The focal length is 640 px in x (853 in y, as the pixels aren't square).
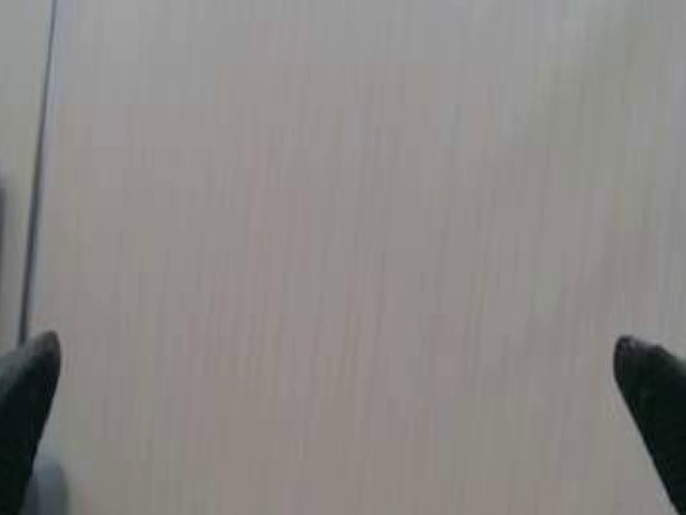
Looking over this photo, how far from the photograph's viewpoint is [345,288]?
101.4cm

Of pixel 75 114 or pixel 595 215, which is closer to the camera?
pixel 595 215

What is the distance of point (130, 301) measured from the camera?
42.81 inches

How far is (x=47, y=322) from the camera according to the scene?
111.6 centimetres

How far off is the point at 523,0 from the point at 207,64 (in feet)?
1.65

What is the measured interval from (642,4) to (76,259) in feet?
3.11

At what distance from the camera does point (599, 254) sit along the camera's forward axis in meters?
0.94

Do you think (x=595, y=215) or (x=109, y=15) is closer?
(x=595, y=215)

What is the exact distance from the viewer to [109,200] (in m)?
1.10

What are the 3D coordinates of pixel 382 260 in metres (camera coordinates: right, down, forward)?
(0.056, 0.005, 1.004)

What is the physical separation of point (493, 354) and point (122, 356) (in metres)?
0.62

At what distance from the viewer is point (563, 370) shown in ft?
3.10

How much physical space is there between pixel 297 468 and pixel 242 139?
0.42 m

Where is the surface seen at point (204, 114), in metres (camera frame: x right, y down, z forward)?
(-0.239, -0.180, 1.075)

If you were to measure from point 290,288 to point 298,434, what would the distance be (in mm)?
178

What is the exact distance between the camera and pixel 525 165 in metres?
0.97

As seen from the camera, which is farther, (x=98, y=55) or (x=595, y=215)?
(x=98, y=55)

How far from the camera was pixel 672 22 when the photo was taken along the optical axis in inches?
37.09

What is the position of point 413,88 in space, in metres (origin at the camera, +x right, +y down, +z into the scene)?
(0.102, -0.192, 1.007)

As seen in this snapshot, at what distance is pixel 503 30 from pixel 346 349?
0.43 metres

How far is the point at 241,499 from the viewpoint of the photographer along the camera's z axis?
1.03 meters
